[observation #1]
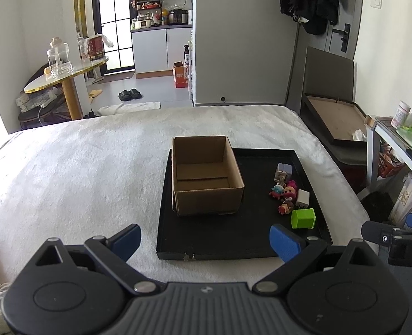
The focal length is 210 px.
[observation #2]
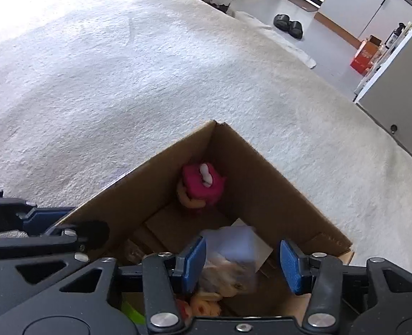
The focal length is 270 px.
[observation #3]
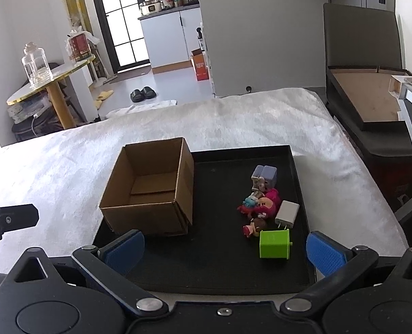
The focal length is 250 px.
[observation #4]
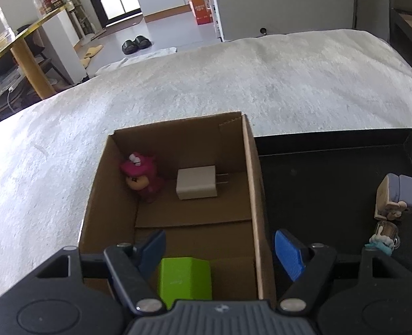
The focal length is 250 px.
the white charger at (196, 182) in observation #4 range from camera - 0.283 m
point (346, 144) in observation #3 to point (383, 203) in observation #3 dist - 0.212 m
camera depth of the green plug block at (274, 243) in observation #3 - 0.374 m
